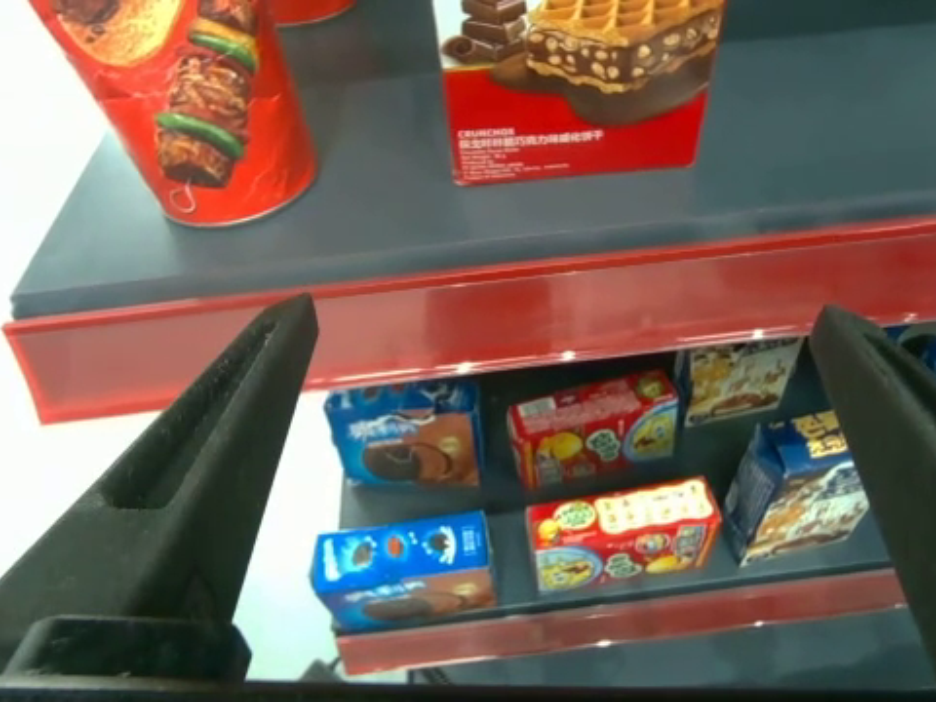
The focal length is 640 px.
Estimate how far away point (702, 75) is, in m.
0.228
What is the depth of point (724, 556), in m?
0.544
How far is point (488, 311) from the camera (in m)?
0.235
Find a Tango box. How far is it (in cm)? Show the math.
Position in the image: (576, 75)
Edge pixels: (445, 92), (706, 92)
Apparent size = 706 - 445 = 261 px
Real size: about 9.6 cm
Depth = focal length * real size / apparent size = 640 * 9.6 / 261 = 23.5 cm
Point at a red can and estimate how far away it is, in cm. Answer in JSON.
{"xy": [176, 59], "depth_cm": 20.8}
